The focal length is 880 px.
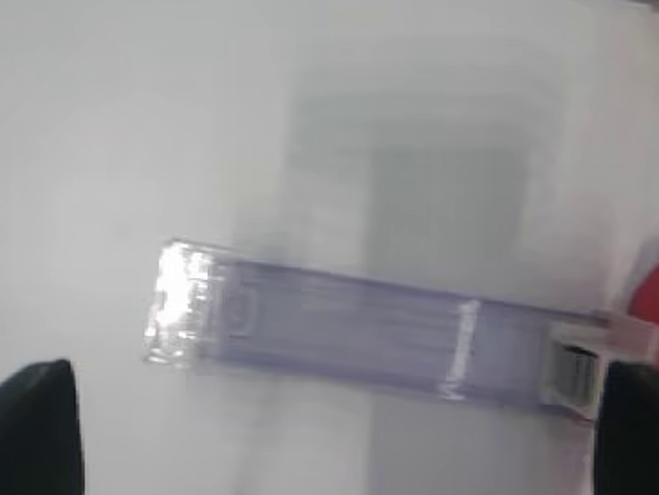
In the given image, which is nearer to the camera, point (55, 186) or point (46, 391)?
point (46, 391)

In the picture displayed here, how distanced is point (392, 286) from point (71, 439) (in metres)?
0.180

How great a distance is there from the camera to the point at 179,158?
281mm

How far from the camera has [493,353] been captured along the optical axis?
29.1cm

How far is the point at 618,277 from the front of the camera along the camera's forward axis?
29.2 centimetres

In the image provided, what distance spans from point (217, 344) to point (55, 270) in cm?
5.6

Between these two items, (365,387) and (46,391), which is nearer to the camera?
(46,391)

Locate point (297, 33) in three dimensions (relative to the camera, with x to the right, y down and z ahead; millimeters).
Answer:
(-10, -69, 280)

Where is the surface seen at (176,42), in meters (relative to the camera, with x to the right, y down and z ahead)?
(-0.049, -0.065, 0.278)

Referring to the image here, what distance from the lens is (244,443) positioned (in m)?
0.289

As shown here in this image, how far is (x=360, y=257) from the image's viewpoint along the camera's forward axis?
28.6 centimetres

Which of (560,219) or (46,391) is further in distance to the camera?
(560,219)

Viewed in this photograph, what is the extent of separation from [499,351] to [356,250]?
5.7 centimetres

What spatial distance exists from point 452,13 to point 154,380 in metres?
0.152

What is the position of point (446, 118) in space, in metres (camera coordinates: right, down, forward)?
(0.038, -0.042, 0.285)

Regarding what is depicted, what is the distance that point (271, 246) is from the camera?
0.284 metres

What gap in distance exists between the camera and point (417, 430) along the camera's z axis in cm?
29.2

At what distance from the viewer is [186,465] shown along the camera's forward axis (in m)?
0.288

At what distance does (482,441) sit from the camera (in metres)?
0.294
